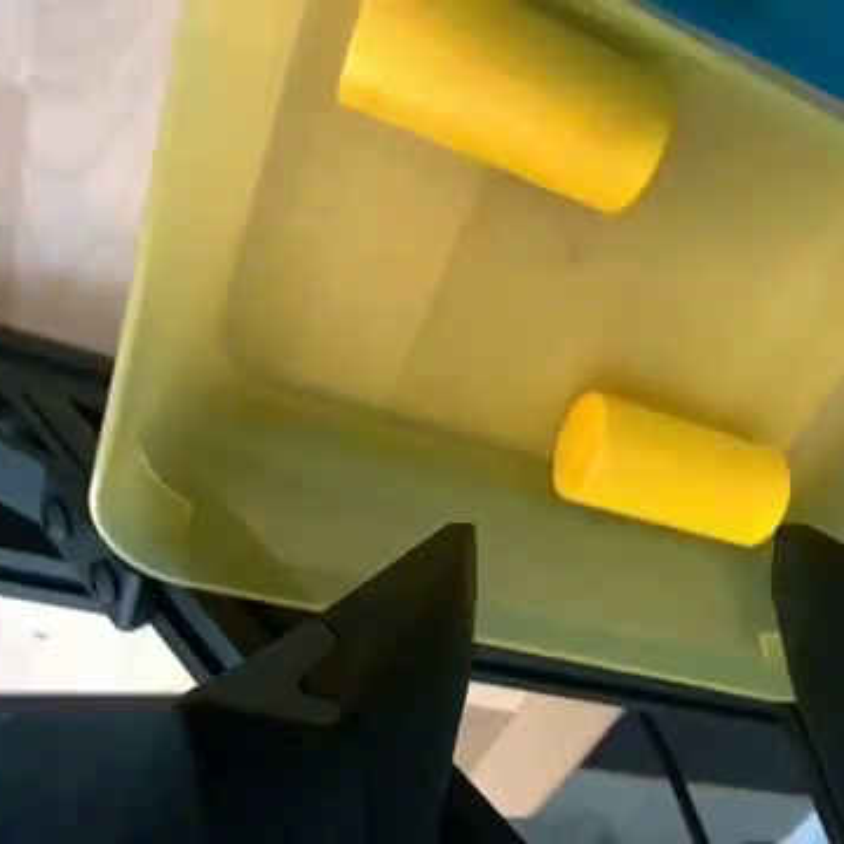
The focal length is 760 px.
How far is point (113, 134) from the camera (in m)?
0.164
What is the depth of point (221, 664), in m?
0.150
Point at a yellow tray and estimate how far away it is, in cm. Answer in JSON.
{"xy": [390, 303], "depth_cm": 19.3}
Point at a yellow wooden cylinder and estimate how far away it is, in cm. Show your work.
Pixel: (650, 467)
Opposite edges: (560, 439), (784, 508)
Apparent span = sqrt((784 - 560)**2 + (508 - 439)**2) = 234 px
Physical span ~ 6.7 cm
Depth = focal length * physical span / apparent span = 760 * 6.7 / 234 = 21.8 cm
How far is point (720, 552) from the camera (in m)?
0.235
